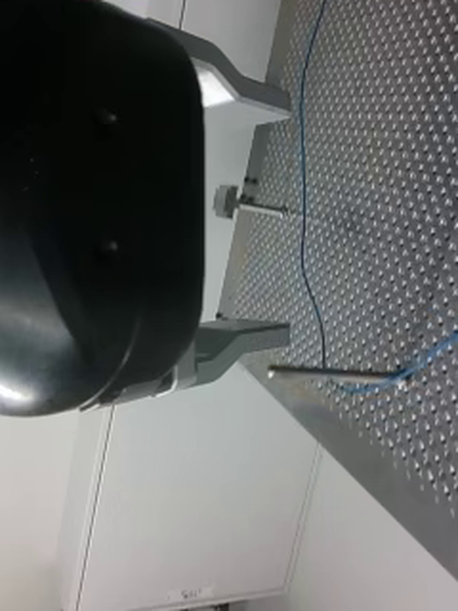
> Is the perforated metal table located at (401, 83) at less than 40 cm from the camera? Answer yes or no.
No.
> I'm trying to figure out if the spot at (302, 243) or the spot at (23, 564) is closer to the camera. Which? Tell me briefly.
The spot at (302, 243), I think.
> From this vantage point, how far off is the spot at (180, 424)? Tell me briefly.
About 159 cm.
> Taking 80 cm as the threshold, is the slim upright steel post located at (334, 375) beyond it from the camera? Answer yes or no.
No.
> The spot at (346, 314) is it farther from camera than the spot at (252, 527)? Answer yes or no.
No.
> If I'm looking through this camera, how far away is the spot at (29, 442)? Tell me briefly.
169 cm, roughly.
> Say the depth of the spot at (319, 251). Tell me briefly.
Maybe 75 cm.
